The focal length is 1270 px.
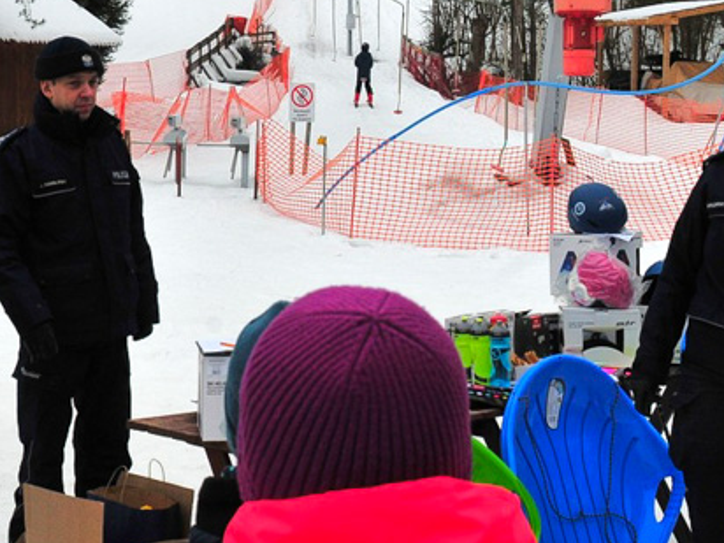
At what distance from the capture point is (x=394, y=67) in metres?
42.7

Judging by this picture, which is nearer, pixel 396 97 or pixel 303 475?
pixel 303 475

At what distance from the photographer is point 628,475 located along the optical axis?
4617 millimetres

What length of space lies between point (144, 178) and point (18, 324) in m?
15.5

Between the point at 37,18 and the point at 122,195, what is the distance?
26.3m

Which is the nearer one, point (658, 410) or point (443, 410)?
point (443, 410)

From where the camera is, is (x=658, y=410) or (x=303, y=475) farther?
(x=658, y=410)

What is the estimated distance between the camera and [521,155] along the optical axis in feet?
63.6

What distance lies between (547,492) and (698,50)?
38.1 metres

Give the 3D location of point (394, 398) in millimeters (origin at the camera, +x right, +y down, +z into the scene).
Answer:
(34, 132, 1350)

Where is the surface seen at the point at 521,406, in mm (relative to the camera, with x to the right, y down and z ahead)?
(530, 449, 4284)

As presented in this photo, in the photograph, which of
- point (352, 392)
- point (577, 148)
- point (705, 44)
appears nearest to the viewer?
point (352, 392)

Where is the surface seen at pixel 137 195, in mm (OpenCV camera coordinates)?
(-892, -301, 5054)

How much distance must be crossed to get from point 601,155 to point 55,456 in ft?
56.3

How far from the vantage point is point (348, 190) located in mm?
16513

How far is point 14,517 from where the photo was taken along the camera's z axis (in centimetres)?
490

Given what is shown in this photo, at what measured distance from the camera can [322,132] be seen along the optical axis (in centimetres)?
2663

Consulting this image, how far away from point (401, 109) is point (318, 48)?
15.8 meters

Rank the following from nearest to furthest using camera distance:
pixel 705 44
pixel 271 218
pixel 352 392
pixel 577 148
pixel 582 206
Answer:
1. pixel 352 392
2. pixel 582 206
3. pixel 271 218
4. pixel 577 148
5. pixel 705 44

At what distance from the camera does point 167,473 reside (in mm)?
6302

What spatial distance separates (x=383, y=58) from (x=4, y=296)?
138 feet

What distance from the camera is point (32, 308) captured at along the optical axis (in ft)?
14.8

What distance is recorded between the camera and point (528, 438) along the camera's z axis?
4342mm
